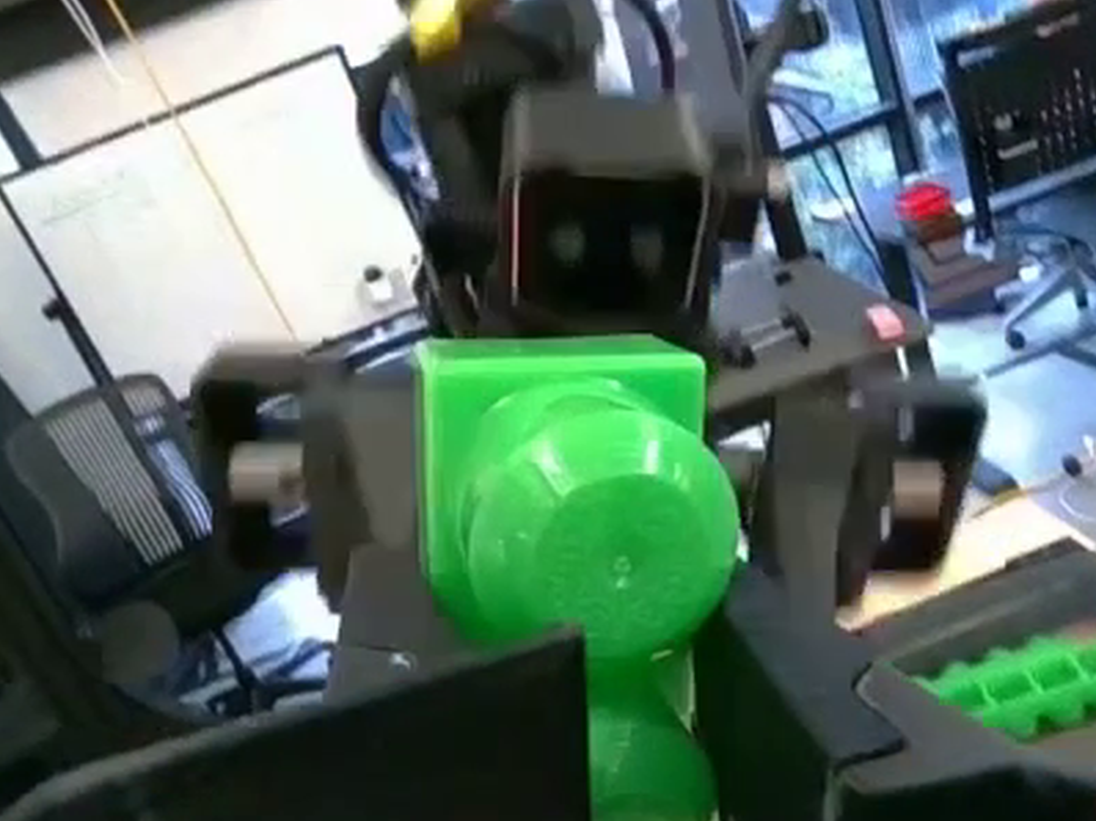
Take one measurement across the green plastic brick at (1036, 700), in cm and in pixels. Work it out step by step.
True span ≈ 6.0 cm
Endpoints: (1021, 648), (1046, 732)
Apparent span = √((1046 - 1021)² + (732 - 648)²) = 88 px
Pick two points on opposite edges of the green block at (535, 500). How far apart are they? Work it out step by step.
True span ≈ 3.2 cm
Endpoints: (419, 503), (733, 497)
Apparent span = √((733 - 419)² + (503 - 497)²) = 314 px
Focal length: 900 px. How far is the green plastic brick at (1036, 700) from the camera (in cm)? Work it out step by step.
Distance = focal length · true span / apparent span = 900 · 6.0 / 88 = 61.4 cm
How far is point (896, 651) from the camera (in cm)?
65.6
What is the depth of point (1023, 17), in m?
2.071
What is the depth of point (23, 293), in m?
2.988
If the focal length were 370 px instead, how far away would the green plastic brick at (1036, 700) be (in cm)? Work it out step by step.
Distance = focal length · true span / apparent span = 370 · 6.0 / 88 = 25.2 cm
